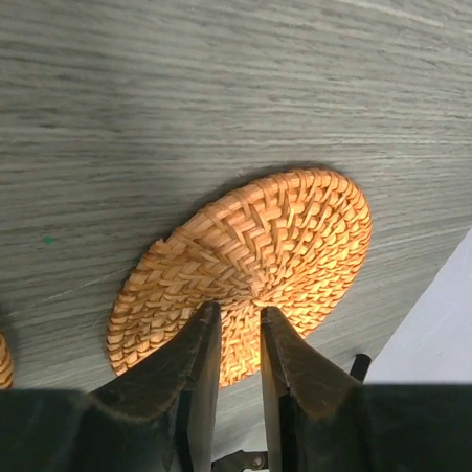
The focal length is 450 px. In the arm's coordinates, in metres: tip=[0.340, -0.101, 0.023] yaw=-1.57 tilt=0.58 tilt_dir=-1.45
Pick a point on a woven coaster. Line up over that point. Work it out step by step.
Woven coaster: pixel (257, 251)
Spot straight below the gripper: (234, 307)
Error right in the image ≈ 0.009 m
Error up in the image ≈ 0.022 m
Image right, in the arm's axes = (cos(yaw), sin(yaw)) = (cos(-1.57), sin(-1.57)) = (0.001, -1.000)
Image up, in the arm's axes = (-sin(yaw), cos(yaw)) = (1.000, 0.001)
Move = error right × image right + error up × image up = 0.009 × (0.001, -1.000) + 0.022 × (1.000, 0.001) = (0.022, -0.009) m
Goal = tip + move = (0.340, -0.101) + (0.022, -0.009) = (0.362, -0.110) m
Distance to move = √(0.022² + (-0.009)²) = 0.024 m
Already lined up (within 0.02 m)? 0.024 ≥ 0.02, so no
